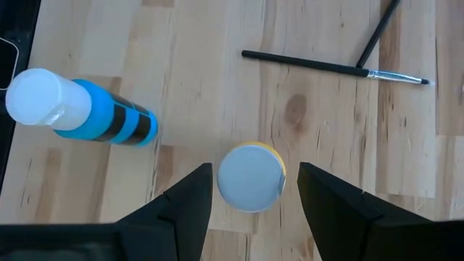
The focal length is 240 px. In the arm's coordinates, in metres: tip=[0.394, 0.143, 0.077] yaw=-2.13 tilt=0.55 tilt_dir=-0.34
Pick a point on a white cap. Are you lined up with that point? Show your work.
White cap: at (47, 101)
Where the gripper would land: (259, 170)
Gap right in the image: about -0.095 m
Gap up in the image: about 0.030 m
Image right, in the arm's axes = (cos(yaw), sin(yaw)) = (cos(-2.13), sin(-2.13)) = (-0.531, -0.848)
Image up, in the arm's axes = (-sin(yaw), cos(yaw)) = (0.848, -0.531)
Move = gap right * image right + gap up * image up = -0.095 * (-0.531, -0.848) + 0.030 * (0.848, -0.531) = (0.076, 0.065) m
Goal = tip + move = (0.394, 0.143) + (0.076, 0.065) = (0.470, 0.208) m
Length of the move = sqrt(0.076^2 + 0.065^2) = 0.100 m
Lined up (within 0.02 m)? 0.100 >= 0.02, so no
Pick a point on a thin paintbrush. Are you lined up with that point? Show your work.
Thin paintbrush: at (320, 65)
Where the gripper would land: (259, 170)
Gap right in the image: about 0.047 m
Gap up in the image: about 0.086 m
Image right, in the arm's axes = (cos(yaw), sin(yaw)) = (cos(-2.13), sin(-2.13)) = (-0.531, -0.848)
Image up, in the arm's axes = (-sin(yaw), cos(yaw)) = (0.848, -0.531)
Move = gap right * image right + gap up * image up = 0.047 * (-0.531, -0.848) + 0.086 * (0.848, -0.531) = (0.048, -0.086) m
Goal = tip + move = (0.394, 0.143) + (0.048, -0.086) = (0.442, 0.057) m
Length of the move = sqrt(0.048^2 + (-0.086)^2) = 0.098 m
Lined up (within 0.02 m)? 0.098 >= 0.02, so no
